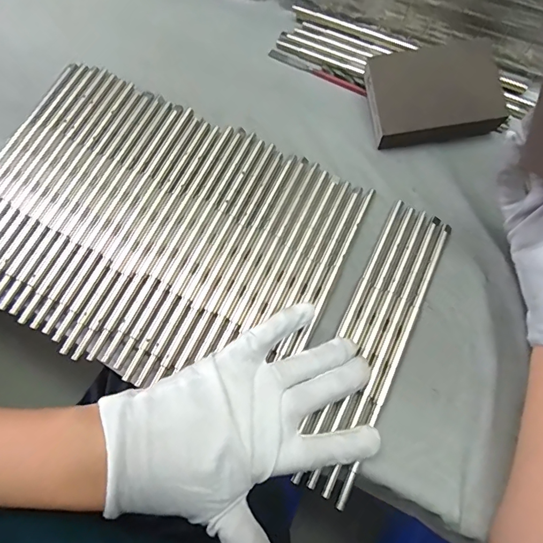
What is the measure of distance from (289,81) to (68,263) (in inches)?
9.50

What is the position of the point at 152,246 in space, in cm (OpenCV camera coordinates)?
(-9.2, -1.9, 33.0)

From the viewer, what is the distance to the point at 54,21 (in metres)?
0.43

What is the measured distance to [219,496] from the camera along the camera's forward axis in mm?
236

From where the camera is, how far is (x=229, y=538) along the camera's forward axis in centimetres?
23.7

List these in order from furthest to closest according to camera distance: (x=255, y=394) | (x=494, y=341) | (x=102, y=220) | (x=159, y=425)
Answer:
(x=102, y=220)
(x=494, y=341)
(x=255, y=394)
(x=159, y=425)

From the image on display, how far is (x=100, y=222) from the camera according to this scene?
0.34 metres

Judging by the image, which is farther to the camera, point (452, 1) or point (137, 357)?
point (452, 1)

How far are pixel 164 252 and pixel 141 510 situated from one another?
17.5 centimetres

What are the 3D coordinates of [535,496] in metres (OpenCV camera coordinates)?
(0.147, 0.125, 0.237)

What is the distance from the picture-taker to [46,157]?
355 mm

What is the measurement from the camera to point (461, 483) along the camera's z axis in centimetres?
27.2

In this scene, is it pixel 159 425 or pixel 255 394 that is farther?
pixel 255 394

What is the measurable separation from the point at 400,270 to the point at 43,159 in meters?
0.30

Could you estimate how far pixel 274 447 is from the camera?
25.1 cm

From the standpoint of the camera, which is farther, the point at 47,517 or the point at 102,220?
the point at 102,220

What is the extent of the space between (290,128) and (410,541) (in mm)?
780

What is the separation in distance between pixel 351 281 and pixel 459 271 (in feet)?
0.27

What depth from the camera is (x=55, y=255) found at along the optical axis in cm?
32.8

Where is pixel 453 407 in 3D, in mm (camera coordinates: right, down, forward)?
(123, 92, 288)

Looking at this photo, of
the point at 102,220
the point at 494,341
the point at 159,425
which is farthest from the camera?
the point at 102,220

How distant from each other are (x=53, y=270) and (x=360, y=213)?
9.41 inches

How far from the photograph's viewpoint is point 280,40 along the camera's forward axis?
0.39 m
